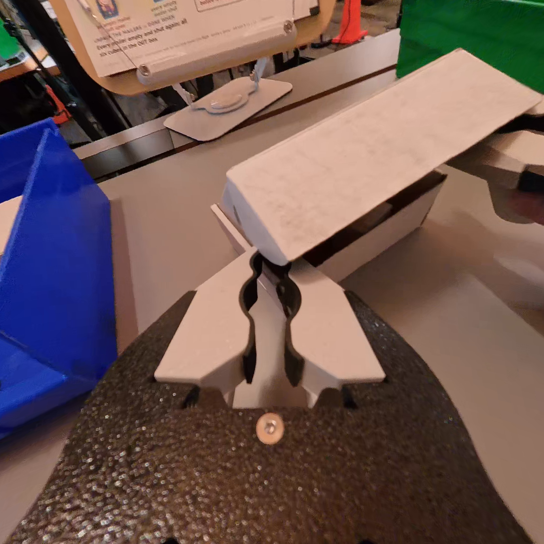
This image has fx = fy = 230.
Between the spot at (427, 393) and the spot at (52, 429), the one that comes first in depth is the spot at (427, 393).
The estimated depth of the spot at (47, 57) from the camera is 117cm.
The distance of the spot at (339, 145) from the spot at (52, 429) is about 27cm.
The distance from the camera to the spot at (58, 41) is 50cm.
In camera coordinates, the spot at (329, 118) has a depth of 11cm.
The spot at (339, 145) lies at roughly 11cm from the camera.
